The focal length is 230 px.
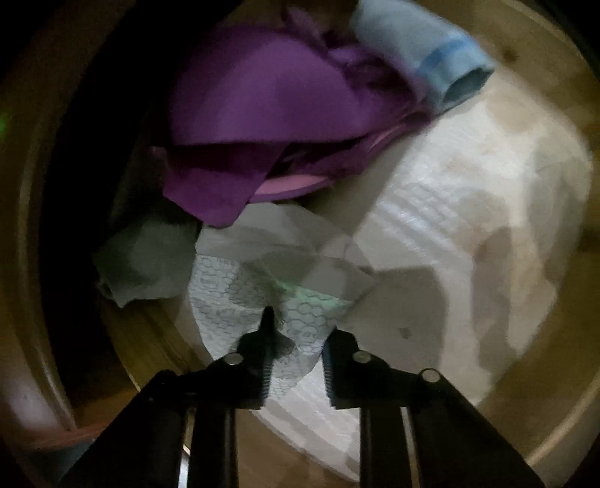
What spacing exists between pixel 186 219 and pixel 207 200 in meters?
0.059

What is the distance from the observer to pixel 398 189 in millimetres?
127

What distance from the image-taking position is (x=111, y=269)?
0.392 feet

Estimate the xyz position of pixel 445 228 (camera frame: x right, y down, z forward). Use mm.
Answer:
(86, -16, 115)

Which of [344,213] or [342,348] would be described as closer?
[342,348]

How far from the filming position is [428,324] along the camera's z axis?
0.387 feet

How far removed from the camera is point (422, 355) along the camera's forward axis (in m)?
0.118

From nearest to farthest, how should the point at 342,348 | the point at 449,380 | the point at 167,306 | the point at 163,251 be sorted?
the point at 342,348 → the point at 449,380 → the point at 163,251 → the point at 167,306

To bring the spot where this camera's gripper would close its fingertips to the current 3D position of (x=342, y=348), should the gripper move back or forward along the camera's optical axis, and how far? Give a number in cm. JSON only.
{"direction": "back", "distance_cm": 4.2}

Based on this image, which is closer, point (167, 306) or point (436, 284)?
point (436, 284)

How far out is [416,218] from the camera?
0.123 meters

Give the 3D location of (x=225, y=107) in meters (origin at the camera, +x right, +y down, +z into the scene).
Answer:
(-0.029, -0.058, 0.074)

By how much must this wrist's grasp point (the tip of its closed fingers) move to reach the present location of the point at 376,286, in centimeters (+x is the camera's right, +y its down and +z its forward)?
(4.7, -1.6, 0.1)

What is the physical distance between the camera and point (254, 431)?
141 millimetres

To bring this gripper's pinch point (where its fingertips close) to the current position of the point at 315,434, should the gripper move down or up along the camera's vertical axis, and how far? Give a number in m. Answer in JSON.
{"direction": "down", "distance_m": 0.108}

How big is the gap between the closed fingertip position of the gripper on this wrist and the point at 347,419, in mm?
92

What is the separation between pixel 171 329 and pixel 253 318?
0.122 meters

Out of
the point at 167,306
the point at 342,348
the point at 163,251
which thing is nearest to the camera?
the point at 342,348

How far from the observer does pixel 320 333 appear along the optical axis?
0.097 metres

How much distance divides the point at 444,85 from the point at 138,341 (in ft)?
0.908

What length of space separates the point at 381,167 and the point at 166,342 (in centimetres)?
21.8

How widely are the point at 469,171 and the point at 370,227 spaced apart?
0.251ft

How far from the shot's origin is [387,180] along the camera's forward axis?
12.9 centimetres

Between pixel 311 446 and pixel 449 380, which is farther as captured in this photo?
pixel 311 446

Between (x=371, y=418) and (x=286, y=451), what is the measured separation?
0.140 meters

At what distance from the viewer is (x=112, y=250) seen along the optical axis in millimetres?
117

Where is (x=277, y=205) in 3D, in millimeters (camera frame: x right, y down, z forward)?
(-10, -24, 112)
